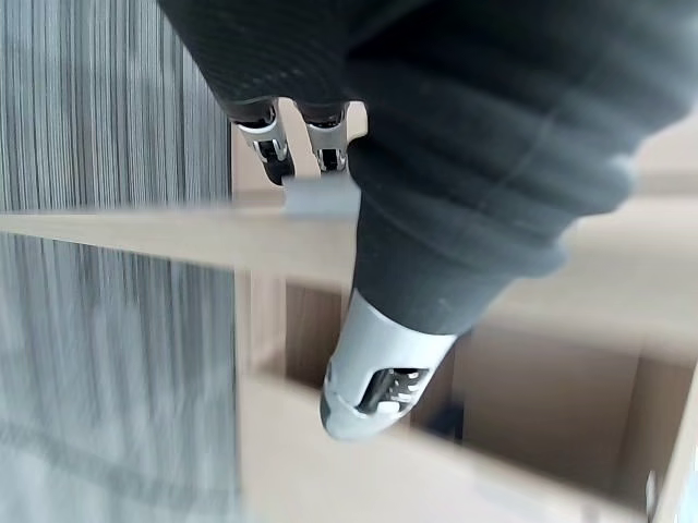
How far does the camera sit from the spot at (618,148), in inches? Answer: roughly 1.8 inches
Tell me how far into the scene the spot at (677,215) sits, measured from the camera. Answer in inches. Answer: roughly 3.3 inches
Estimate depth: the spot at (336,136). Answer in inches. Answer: roughly 5.5 inches
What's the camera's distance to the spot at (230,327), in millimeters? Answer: roughly 797 millimeters
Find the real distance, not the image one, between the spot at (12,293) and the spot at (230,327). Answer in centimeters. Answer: roughly 38.0 centimeters
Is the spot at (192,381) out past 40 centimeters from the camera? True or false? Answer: true
